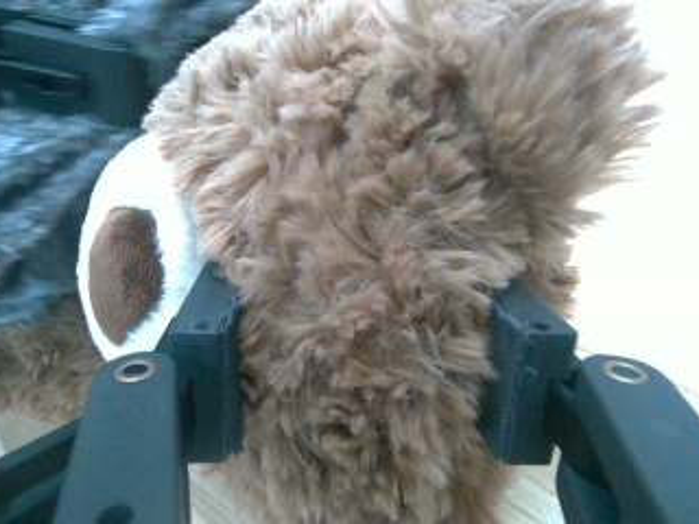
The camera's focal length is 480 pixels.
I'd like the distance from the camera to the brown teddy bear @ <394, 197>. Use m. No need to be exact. About 0.08 m.
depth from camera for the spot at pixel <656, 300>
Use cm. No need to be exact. Maybe 15 cm.
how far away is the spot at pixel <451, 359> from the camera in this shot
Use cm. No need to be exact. 8 cm, roughly.
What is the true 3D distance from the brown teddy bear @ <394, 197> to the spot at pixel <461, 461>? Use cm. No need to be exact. roughly 4 cm
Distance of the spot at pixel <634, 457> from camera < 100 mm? Yes
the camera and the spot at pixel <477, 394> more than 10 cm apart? No
